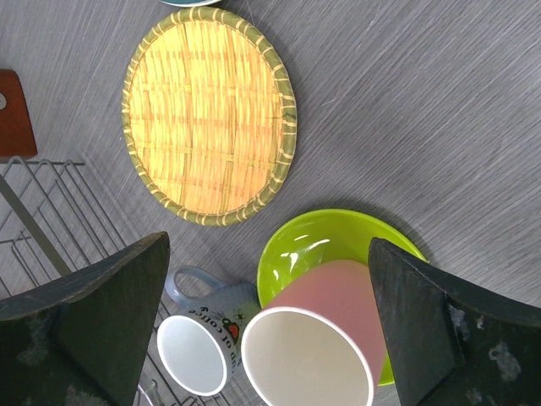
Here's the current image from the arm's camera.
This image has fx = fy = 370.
[request] Along the viewing direction, how far away is the lime-green plate at pixel (297, 245)? A rough figure will do.
[reply] 30 centimeters
[request] Identify whichever of the tan woven round plate at pixel (209, 118) and the pink mug at pixel (319, 338) lies farther from the camera.
[reply] The tan woven round plate
[request] If you measured straight from the tan woven round plate at pixel (209, 118) to the pink mug at pixel (319, 338) with a ruler, what would you get? A rough figure will do.
[reply] 20 centimeters
[request] What's the range from the camera to the surface at (158, 293)? A rough figure will do.
[reply] 14 centimeters
[request] Which is farther away in this picture, the surface at (208, 183) or the small white cup at pixel (196, 351)?
[reply] The surface at (208, 183)
[request] How much distance separates the camera from the surface at (498, 328)? A rough figure will do.
[reply] 6 centimeters
[request] How far into the scene is the surface at (303, 281), counting from the camera? A rough figure will do.
[reply] 23 centimeters
[request] Which one is more in the foreground, the surface at (413, 55) or the surface at (90, 113)?
[reply] The surface at (413, 55)
